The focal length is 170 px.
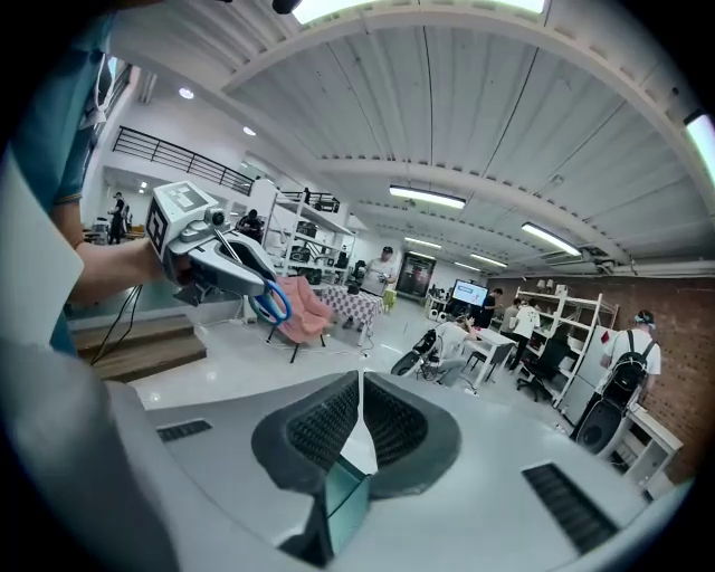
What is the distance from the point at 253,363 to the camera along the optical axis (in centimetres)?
182.2

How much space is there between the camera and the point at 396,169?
2641mm

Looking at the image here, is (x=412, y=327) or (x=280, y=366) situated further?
(x=412, y=327)

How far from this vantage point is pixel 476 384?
7.427 ft

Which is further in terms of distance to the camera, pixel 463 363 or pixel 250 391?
pixel 463 363

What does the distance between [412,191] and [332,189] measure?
2.369m

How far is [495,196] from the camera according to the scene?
84.12 inches

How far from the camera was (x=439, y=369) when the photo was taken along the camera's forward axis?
7.169ft

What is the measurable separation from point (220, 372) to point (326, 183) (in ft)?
14.476

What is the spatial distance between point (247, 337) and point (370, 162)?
3.751m

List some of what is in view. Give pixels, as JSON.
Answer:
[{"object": "green wall", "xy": [343, 508]}]

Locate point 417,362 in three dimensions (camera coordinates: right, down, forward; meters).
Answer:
(0.859, 1.114, 2.255)

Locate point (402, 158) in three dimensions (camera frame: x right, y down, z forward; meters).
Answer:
(0.767, -2.211, 2.444)

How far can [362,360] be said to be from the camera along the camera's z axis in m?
2.619

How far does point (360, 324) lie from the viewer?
13.141ft

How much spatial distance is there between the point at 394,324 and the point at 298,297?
10.462 feet

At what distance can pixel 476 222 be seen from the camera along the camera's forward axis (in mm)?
3758

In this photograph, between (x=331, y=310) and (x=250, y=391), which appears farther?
(x=331, y=310)
